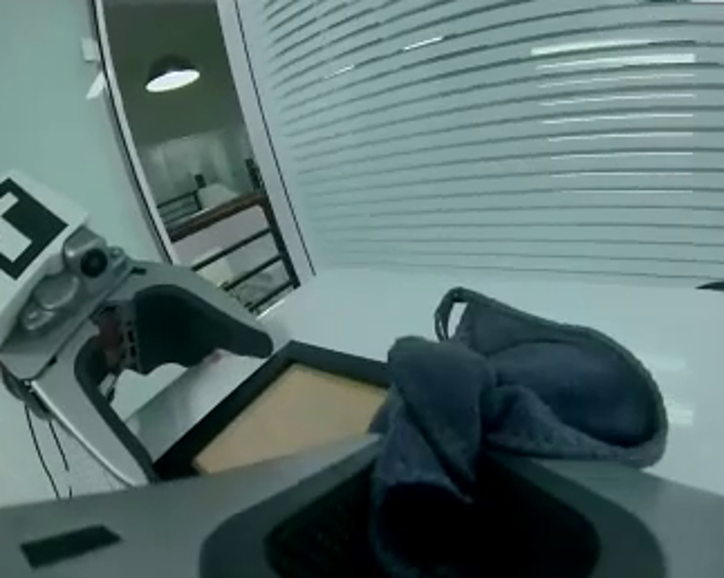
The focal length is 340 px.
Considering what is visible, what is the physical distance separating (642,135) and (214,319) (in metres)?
0.417

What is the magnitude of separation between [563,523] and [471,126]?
402 millimetres

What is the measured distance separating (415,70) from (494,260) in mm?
269

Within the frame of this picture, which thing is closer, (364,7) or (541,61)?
(541,61)

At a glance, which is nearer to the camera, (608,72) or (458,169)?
(608,72)

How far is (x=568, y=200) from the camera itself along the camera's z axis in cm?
33.0

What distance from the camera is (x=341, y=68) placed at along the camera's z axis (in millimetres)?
437

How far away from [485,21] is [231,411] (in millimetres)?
434

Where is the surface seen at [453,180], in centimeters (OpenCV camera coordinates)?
(11.5, -14.2, 41.3)

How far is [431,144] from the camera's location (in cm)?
40.7

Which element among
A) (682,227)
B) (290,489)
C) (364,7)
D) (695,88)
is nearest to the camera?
(290,489)

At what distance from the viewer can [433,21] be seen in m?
0.331

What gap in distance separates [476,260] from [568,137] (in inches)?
7.98

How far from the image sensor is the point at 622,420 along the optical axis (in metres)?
0.081

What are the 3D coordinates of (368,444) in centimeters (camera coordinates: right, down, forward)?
(0.1, 4.7, 9.8)

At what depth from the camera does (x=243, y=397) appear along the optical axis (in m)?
0.212

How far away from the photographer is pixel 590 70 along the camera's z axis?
0.254 m

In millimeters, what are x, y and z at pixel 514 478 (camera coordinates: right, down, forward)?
(38, 51, 77)

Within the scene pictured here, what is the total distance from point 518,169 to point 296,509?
1.284 feet

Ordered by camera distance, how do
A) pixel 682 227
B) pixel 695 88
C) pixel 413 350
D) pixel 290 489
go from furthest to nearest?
pixel 682 227
pixel 695 88
pixel 413 350
pixel 290 489

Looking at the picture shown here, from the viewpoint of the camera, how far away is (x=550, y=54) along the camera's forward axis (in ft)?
0.892

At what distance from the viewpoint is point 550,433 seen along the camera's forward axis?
3.24 inches
